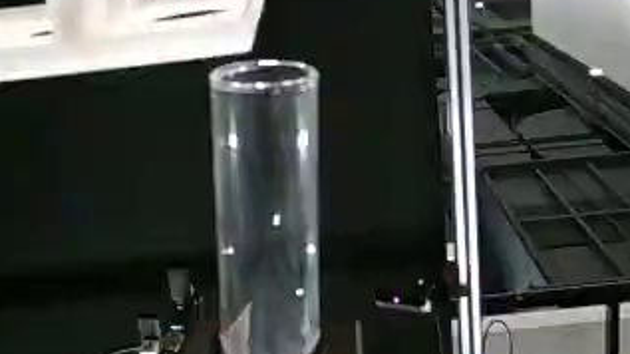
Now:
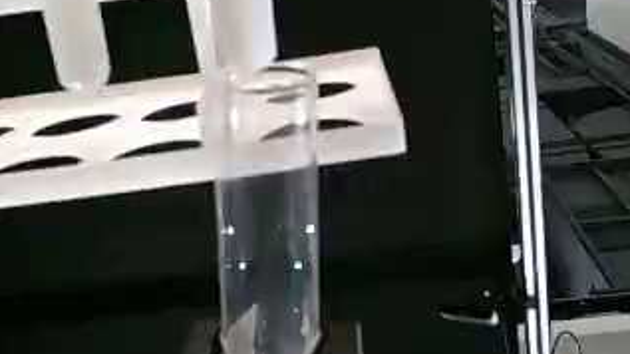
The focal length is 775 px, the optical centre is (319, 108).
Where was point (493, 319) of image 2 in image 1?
[426, 307]
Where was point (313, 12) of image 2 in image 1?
hidden
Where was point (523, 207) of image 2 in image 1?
[457, 197]
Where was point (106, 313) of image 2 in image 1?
[39, 300]
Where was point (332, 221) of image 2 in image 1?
hidden
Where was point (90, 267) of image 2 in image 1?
[23, 254]
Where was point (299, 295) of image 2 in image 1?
moved
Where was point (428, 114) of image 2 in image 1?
[365, 104]
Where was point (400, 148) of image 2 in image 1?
[245, 43]
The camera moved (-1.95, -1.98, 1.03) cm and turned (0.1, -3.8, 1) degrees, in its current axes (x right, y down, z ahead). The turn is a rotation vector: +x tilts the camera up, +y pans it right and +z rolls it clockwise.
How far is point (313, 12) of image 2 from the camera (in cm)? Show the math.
Match in image 1: hidden, so can't triangulate
Depth by eye ≈ 139.9 cm
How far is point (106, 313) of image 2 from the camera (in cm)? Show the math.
Match in image 1: (39, 300)
Lens distortion: small
Corrected for the turn = (39, 300) rotated by (-0.1, 3.8, -1) degrees = (99, 302)
Shift in y = 302 − 313 = -11 px
Pixels from centre = 302 − 108 = 194 px
Depth = (focal length × move down − pixels from centre × move ahead) / shift = (775 × (-1.98) − 194 × 1.03) / (-11) = (-1534.5 − 199.82) / (-11) = -1734.32 / (-11) = 157.7 cm
